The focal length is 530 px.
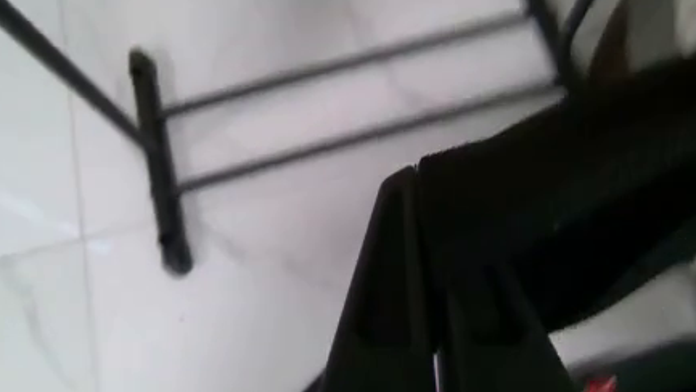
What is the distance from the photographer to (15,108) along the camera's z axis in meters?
0.914

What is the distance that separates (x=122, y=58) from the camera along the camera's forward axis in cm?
94.0

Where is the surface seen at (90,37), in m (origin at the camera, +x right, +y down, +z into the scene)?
(-0.456, -0.282, 0.953)

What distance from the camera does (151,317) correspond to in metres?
0.796

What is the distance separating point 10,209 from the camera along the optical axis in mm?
857

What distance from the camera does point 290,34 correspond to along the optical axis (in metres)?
0.938

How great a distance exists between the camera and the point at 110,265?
82.1 cm

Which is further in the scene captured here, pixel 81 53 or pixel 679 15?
pixel 81 53

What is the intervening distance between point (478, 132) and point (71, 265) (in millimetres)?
673

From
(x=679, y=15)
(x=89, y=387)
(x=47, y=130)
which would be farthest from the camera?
(x=47, y=130)

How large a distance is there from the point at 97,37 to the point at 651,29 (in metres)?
0.888

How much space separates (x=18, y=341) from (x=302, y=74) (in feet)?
1.964

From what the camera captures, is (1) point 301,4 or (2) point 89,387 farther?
(1) point 301,4

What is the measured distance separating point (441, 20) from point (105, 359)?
77.3cm

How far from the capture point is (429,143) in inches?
33.71

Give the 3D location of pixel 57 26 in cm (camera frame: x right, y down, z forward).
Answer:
(-52.1, -30.5, 96.4)

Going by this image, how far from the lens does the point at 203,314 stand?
0.794m

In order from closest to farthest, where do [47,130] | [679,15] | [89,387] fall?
[679,15], [89,387], [47,130]

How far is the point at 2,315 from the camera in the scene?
805 mm

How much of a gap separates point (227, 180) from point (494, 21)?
539mm

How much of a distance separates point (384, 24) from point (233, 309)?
548mm

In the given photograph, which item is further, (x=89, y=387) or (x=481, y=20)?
(x=481, y=20)

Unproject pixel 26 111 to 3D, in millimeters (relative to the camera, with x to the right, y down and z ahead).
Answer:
(-543, -143, 912)
